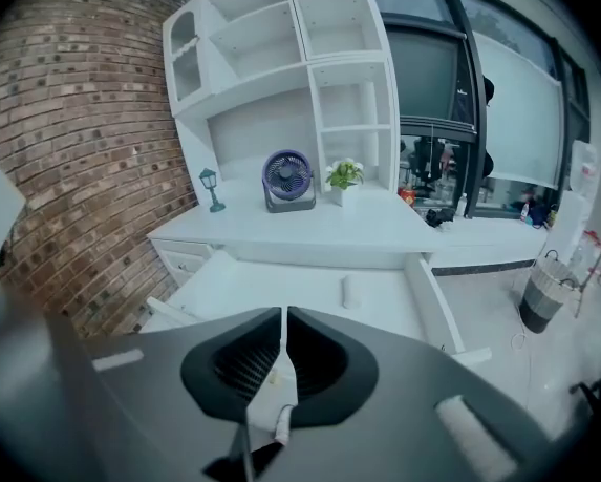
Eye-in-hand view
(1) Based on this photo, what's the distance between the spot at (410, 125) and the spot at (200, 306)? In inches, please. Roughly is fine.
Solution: Estimated: 60 in.
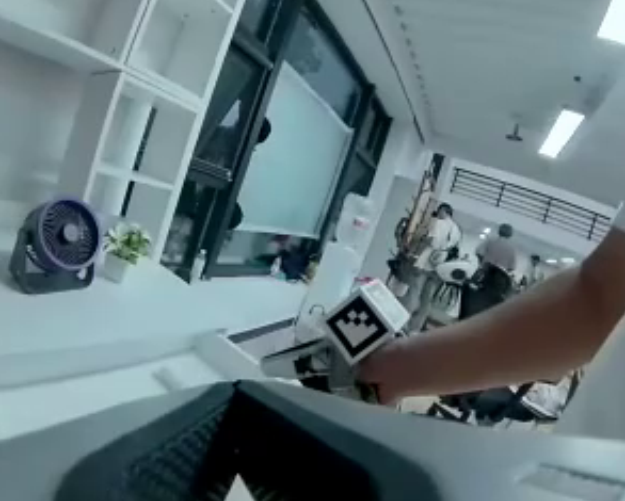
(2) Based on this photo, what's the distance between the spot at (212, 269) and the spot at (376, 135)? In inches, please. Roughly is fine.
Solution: Estimated: 121 in.
